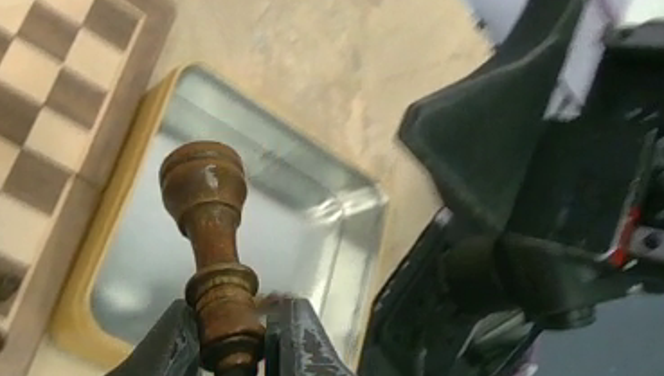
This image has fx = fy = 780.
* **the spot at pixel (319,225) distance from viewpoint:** 56.8 cm
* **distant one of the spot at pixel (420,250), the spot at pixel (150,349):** The spot at pixel (420,250)
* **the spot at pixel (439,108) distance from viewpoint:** 23.7 cm
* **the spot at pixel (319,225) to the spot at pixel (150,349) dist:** 45.7 cm
